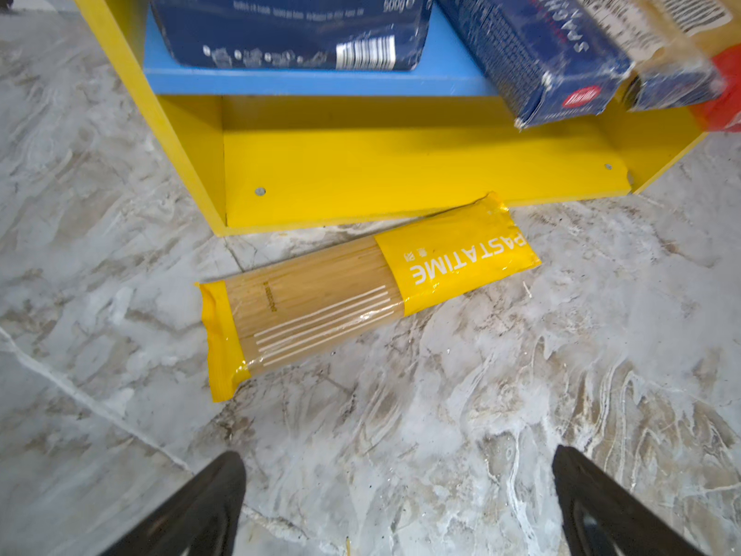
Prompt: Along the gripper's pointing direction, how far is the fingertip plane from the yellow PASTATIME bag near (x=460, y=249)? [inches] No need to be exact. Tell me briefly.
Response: To be level with the yellow PASTATIME bag near (x=460, y=249), the gripper must still advance 8in.

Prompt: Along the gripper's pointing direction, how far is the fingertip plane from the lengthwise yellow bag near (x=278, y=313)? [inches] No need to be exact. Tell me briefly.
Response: To be level with the lengthwise yellow bag near (x=278, y=313), the gripper must still advance 6in.

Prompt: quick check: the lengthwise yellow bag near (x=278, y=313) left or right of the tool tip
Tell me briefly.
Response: To line up with the lengthwise yellow bag near (x=278, y=313), the gripper must shift left.

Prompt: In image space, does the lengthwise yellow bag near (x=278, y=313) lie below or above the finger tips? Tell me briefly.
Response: The lengthwise yellow bag near (x=278, y=313) appears above the finger tips in the picture.

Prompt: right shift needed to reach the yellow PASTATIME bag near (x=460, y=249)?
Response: yes

